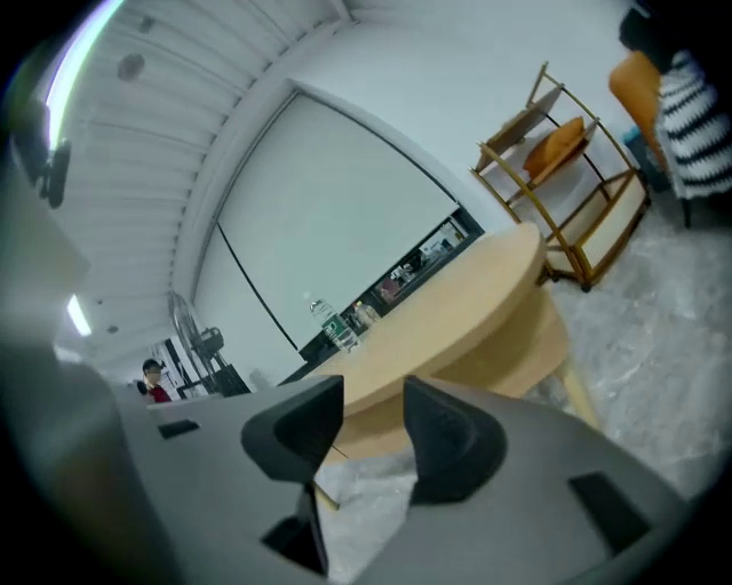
Query: Looking at this photo, what's the depth of the point at [350, 355]? Answer in millimetres. Digits only.
Result: 485
Query: Figure out whether the point at [370, 197] or the point at [398, 435] is nearer the camera.
Result: point at [398, 435]
Query: I'd like the distance from the camera to the point at [412, 170]. Answer in millimetres. Digits only.
Result: 1016
Query: If you measured straight from the point at [372, 347] to the point at [342, 183] with a ruler, what would you get? Answer in millimetres. Digits only.
Result: 1232
Query: Camera distance of the point at [372, 347]? Answer in millimetres. Digits only.
Result: 382
Query: Tell me if the point at [342, 183] is beyond 3000mm from the camera. True or false?
Result: False.
